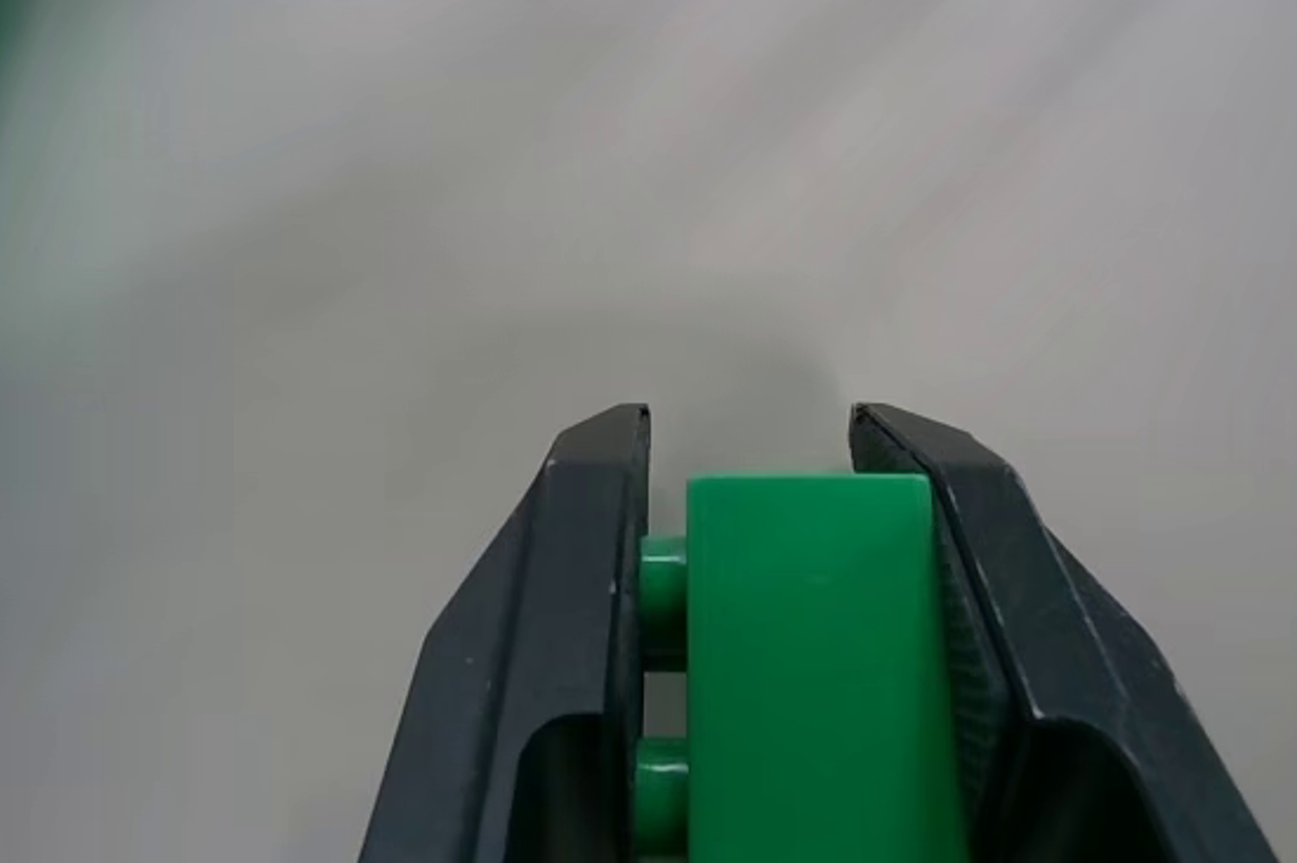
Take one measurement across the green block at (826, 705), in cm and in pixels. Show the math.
Real size ≈ 2.0 cm
Edges: (688, 709), (952, 702)
Size in pixels = √((952 − 688)² + (709 − 702)²) = 264 px
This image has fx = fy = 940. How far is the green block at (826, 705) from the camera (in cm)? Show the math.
Depth = focal length × real size / size in pixels = 940 × 2.0 / 264 = 7.1 cm
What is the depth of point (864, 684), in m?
0.071
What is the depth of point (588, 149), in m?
0.126
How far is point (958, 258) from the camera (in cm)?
11.8
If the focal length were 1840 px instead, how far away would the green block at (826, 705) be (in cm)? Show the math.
Depth = focal length × real size / size in pixels = 1840 × 2.0 / 264 = 13.9 cm
